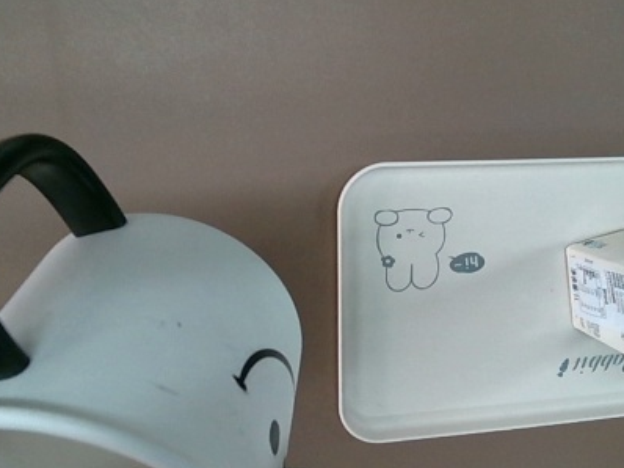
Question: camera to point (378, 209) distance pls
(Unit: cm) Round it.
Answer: 44

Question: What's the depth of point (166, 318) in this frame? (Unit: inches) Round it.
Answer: 5

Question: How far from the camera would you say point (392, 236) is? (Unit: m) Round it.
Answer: 0.45

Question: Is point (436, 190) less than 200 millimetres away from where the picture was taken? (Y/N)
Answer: N.

